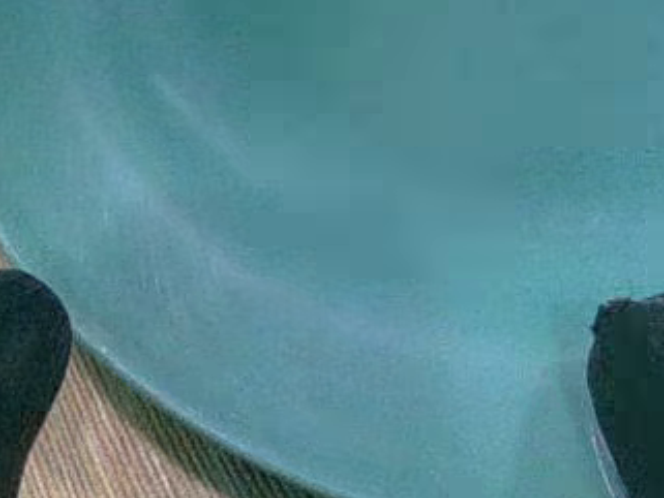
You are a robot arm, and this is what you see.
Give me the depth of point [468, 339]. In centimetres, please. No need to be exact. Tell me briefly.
Point [468, 339] appears at a camera distance of 12 cm.
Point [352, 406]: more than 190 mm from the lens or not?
No
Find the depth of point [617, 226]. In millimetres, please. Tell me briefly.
The range from the camera to point [617, 226] is 123 mm.
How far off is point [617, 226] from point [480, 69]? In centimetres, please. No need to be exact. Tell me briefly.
The vector from point [480, 69] to point [617, 226] has a length of 3 cm.
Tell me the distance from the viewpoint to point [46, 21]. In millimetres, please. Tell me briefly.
From where the picture was taken, point [46, 21] is about 153 mm away.
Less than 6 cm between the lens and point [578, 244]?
No
